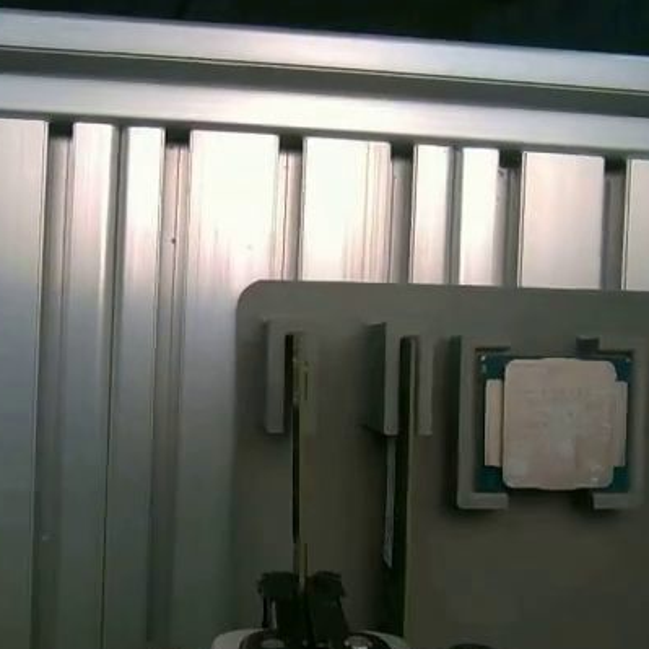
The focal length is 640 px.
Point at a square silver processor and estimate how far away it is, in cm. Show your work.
Location: (558, 410)
Edges: (485, 423), (625, 423)
Span in pixels = 625 - 485 = 140 px
Real span ≈ 4.9 cm
Depth = focal length · real span / span in pixels = 640 · 4.9 / 140 = 22.4 cm
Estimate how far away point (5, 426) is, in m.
0.220
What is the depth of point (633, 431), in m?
0.216
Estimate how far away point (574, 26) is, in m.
1.090
